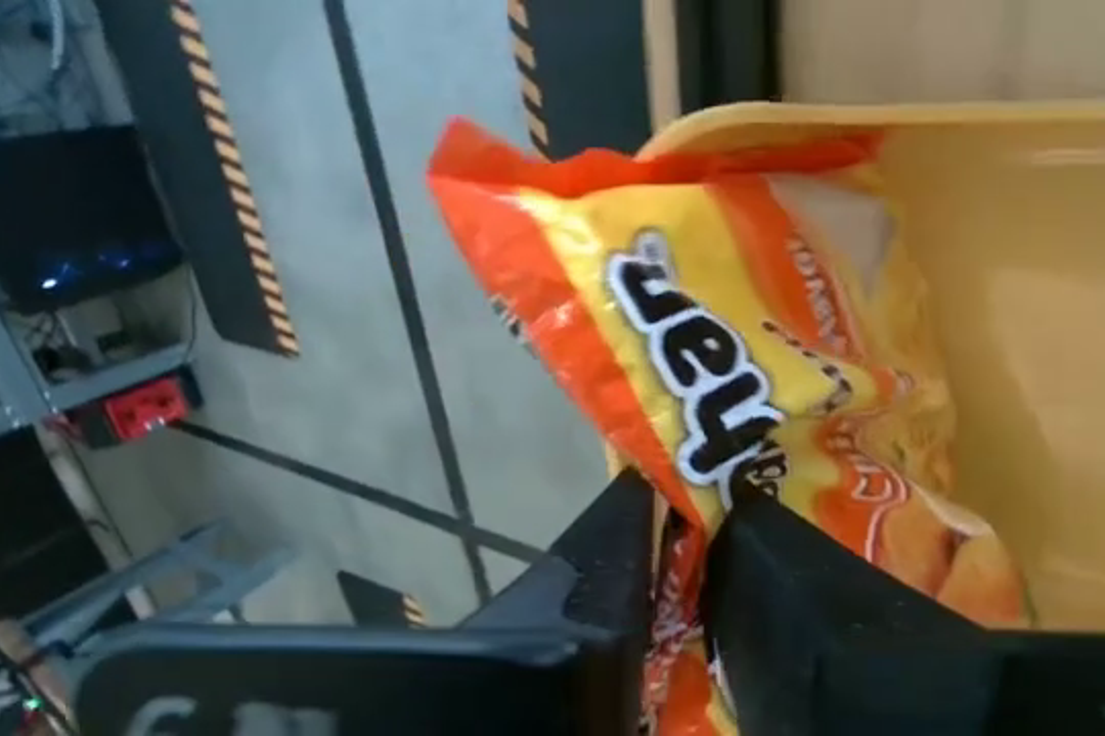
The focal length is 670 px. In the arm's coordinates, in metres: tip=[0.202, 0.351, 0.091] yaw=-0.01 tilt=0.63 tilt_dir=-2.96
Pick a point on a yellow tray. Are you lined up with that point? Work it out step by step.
Yellow tray: pixel (1097, 369)
Going straight down, the gripper lands at: (853, 320)
Error right in the picture ≈ 0.055 m
Error up in the picture ≈ 0.000 m
Picture right, in the arm's axes = (cos(yaw), sin(yaw)) = (cos(-0.01), sin(-0.01)) = (1.000, -0.010)
Picture up, in the arm's axes = (-sin(yaw), cos(yaw)) = (0.010, 1.000)
Move = error right · picture right + error up · picture up = 0.055 · (1.000, -0.010) + 0.000 · (0.010, 1.000) = (0.055, -0.001) m
Target = tip + move = (0.202, 0.351) + (0.055, -0.001) = (0.257, 0.350) m
Length of the move = √(0.055² + (-0.001)²) = 0.055 m
Lined up (within 0.02 m)? 0.055 ≥ 0.02, so no
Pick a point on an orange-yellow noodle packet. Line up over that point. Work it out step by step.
Orange-yellow noodle packet: pixel (729, 350)
Going straight down, the gripper lands at: (853, 320)
Error right in the picture ≈ 0.009 m, ignoring height (the point only appears left of the landing spot because of the viewpoint)
Error up in the picture ≈ 0.028 m, ignoring height (the point only appears below the landing spot because of the viewpoint)
Picture right, in the arm's axes = (cos(yaw), sin(yaw)) = (cos(-0.01), sin(-0.01)) = (1.000, -0.010)
Picture up, in the arm's axes = (-sin(yaw), cos(yaw)) = (0.010, 1.000)
Move = error right · picture right + error up · picture up = 0.009 · (1.000, -0.010) + 0.028 · (0.010, 1.000) = (0.009, 0.028) m
Target = tip + move = (0.202, 0.351) + (0.009, 0.028) = (0.211, 0.379) m
Length of the move = √(0.009² + 0.028²) = 0.029 m
Lined up before the move (within 0.02 m)? 0.029 ≥ 0.02, so no
